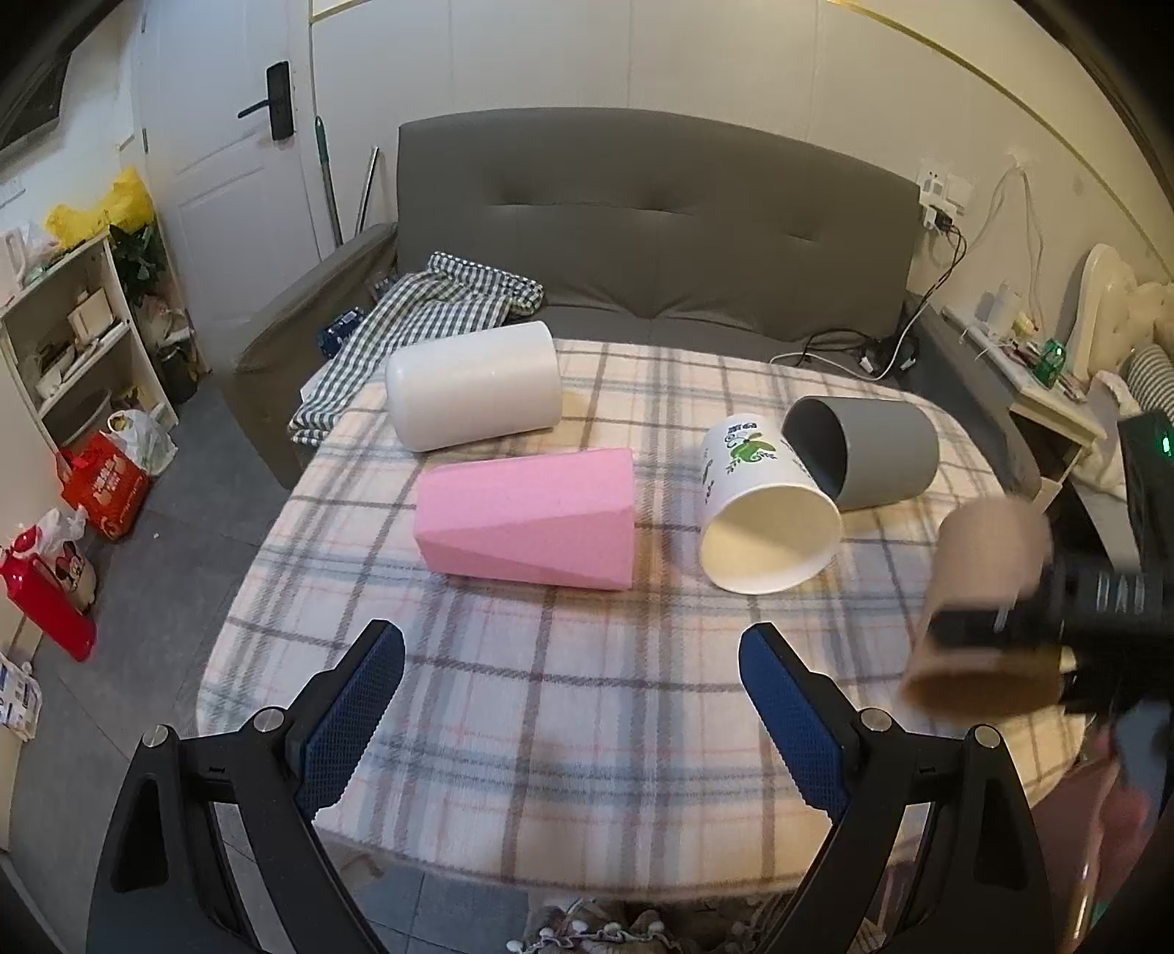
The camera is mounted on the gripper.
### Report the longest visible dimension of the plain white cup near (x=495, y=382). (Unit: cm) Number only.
10.3

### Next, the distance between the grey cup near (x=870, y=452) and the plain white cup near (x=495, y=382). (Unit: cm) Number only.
22.1

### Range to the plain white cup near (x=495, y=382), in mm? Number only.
254

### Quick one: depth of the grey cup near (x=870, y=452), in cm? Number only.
21.4

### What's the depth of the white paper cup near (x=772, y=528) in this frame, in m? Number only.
0.197

